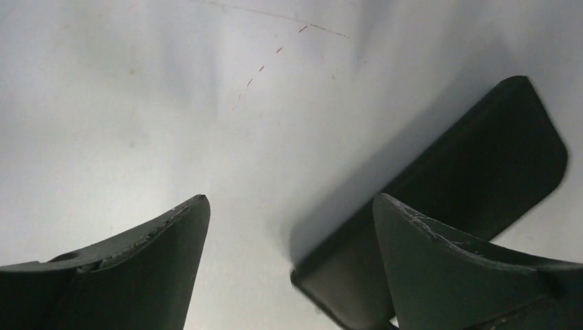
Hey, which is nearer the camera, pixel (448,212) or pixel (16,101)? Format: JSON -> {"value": "pixel (16,101)"}
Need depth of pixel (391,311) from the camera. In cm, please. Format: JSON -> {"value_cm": 25.0}
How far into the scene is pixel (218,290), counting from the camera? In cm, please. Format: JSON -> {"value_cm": 22.0}
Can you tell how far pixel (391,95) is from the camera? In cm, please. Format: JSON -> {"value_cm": 20.8}
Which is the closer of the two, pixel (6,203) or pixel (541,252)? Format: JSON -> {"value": "pixel (6,203)"}
